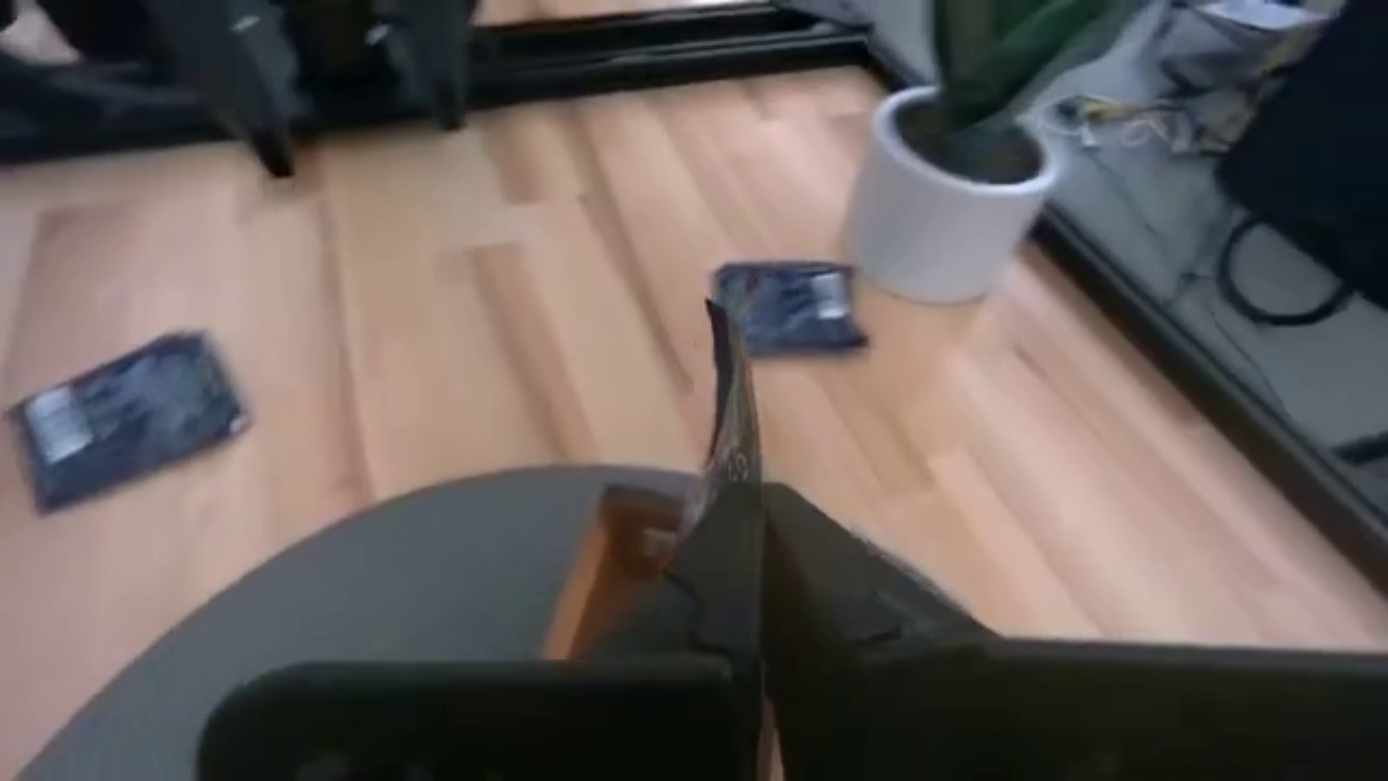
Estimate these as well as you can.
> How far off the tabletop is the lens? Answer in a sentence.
The camera is at 26.0 centimeters.
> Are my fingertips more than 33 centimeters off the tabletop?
No.
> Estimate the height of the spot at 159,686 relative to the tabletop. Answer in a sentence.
It's 0.0 centimeters up.
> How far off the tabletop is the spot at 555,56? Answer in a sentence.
Its height is 1.6 centimeters.
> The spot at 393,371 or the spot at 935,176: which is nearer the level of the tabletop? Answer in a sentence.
It's the spot at 393,371.
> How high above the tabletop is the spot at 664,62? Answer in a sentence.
It's 1.6 centimeters up.
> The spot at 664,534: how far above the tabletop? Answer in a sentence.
It's 5.3 centimeters up.
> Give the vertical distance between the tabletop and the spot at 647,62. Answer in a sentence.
Its height is 1.7 centimeters.
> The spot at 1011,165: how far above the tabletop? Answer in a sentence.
Its height is 6.8 centimeters.
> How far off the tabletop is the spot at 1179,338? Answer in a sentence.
It's 1.7 centimeters up.
